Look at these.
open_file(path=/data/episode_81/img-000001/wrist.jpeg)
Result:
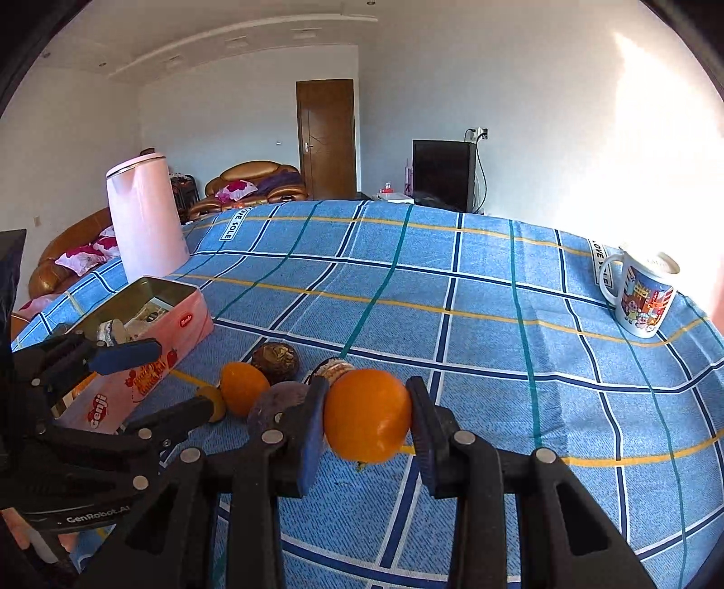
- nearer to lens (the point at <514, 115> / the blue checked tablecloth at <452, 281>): blue checked tablecloth at <452, 281>
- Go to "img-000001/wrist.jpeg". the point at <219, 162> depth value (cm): 331.3
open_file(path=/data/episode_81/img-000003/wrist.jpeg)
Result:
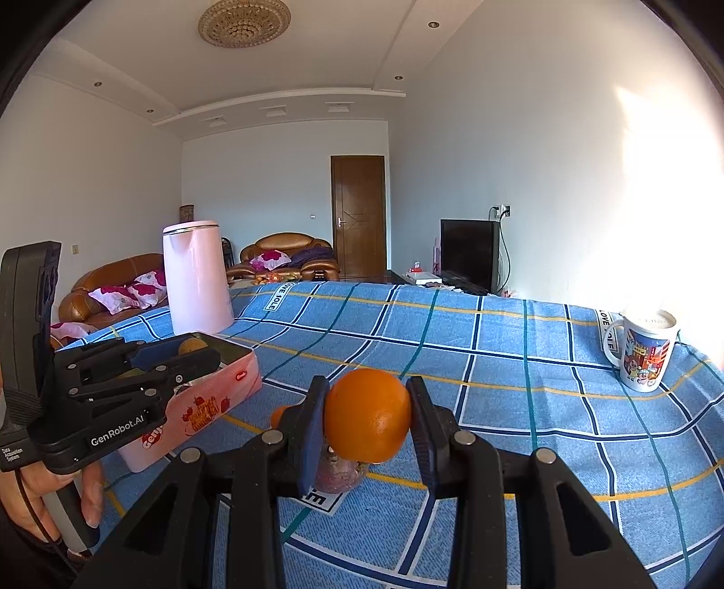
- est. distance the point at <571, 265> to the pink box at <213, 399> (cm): 144.0
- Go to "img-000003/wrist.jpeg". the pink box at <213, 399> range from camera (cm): 24.6
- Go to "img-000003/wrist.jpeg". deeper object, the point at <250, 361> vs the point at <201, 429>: point at <250, 361>
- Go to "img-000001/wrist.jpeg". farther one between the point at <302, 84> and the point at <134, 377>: point at <302, 84>
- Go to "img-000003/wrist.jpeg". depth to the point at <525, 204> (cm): 133.3
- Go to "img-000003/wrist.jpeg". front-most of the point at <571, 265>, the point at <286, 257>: point at <571, 265>
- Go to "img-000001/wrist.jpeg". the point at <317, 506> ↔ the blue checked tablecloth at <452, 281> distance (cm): 27.8
